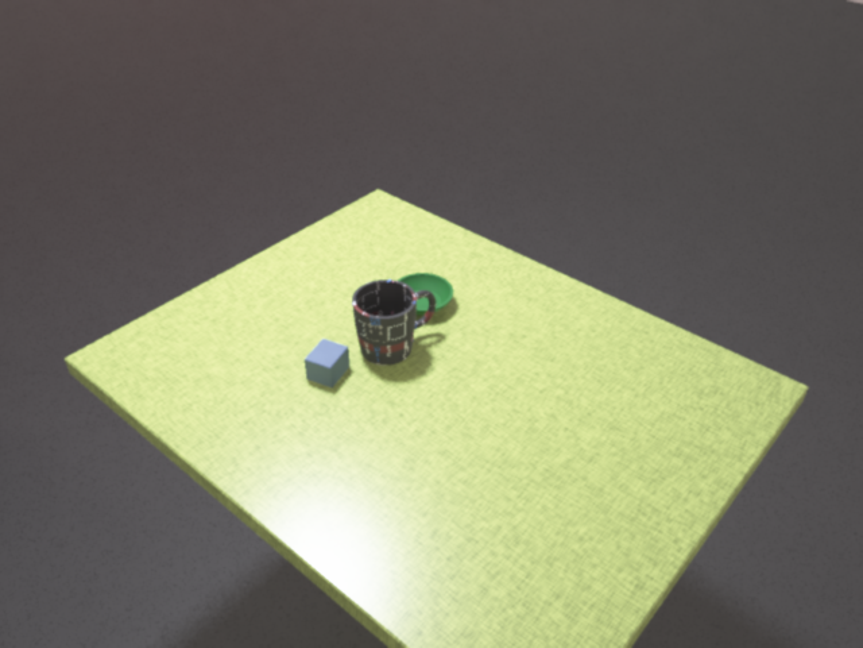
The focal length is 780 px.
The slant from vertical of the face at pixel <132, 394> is 90 deg.
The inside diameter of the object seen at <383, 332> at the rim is 0.07 metres.
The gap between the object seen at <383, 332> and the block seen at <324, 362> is 0.02 metres.
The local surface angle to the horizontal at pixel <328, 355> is 1 deg.
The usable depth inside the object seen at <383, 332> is 0.08 metres.
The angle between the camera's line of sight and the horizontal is 39 deg.
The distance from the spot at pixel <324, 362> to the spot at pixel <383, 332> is 0.08 metres.
